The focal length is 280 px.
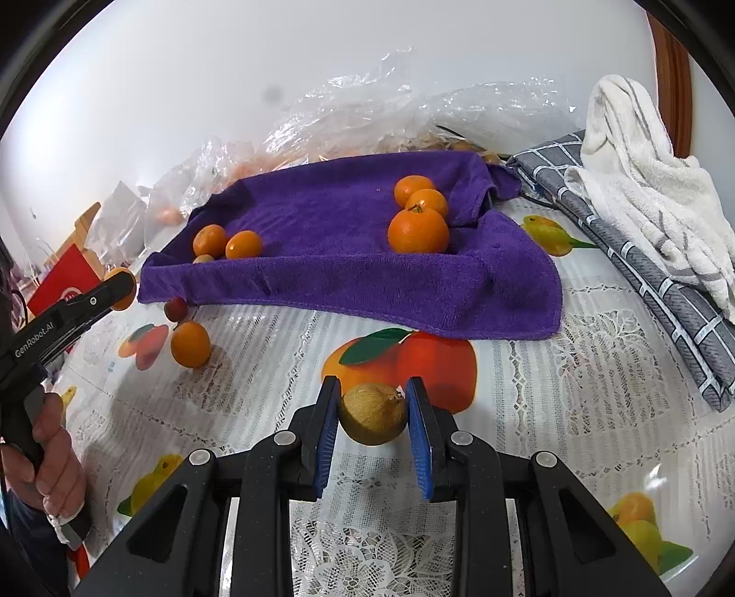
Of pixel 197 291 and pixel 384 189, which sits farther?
pixel 384 189

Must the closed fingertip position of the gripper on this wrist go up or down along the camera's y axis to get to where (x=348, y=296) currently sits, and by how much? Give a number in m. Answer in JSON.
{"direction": "up", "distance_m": 0.046}

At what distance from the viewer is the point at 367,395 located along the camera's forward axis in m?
0.10

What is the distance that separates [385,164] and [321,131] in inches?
5.03

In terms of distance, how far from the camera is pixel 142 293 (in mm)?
249

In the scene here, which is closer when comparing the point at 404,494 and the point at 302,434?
the point at 302,434

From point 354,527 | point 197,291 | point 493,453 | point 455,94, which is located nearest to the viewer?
point 493,453

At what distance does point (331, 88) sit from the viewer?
30.8cm

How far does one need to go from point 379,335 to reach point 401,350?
0.02 m

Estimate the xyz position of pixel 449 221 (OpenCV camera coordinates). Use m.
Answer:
(0.060, -0.073, 0.212)

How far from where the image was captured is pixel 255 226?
0.29 metres

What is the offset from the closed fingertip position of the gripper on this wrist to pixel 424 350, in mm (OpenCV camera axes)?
(27, -16, 22)

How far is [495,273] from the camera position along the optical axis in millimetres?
135

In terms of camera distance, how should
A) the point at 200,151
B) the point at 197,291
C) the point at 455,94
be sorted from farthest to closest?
the point at 200,151 > the point at 455,94 > the point at 197,291

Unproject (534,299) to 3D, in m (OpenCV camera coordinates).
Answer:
(0.088, -0.007, 0.136)

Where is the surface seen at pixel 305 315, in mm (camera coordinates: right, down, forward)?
(-45, 2, 185)

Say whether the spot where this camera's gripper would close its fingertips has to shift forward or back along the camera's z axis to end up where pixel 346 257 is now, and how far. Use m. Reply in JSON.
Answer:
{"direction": "forward", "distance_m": 0.031}

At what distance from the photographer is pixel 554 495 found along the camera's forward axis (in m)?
0.05

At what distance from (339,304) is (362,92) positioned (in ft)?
1.05

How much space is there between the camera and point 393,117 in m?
0.30

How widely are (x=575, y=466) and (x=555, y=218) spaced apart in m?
0.22

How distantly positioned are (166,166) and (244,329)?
1.973 feet

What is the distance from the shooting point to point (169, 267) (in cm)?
21.0

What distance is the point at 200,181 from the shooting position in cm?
35.4

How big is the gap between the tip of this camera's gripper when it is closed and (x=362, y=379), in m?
0.02

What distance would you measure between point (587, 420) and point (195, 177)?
0.54m

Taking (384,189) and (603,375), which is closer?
(603,375)
